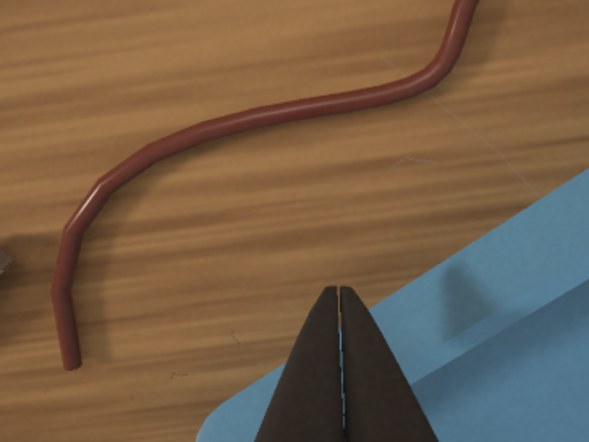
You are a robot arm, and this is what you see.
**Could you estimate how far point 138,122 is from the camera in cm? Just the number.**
14.9

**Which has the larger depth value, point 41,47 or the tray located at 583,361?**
tray located at 583,361

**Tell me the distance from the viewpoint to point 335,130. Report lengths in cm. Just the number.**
14.9

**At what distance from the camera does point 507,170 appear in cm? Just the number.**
15.4

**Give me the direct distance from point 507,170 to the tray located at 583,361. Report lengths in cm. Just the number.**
8.0

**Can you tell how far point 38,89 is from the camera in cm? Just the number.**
14.6

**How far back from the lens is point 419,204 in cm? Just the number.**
15.9

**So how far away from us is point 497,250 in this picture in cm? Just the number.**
15.3

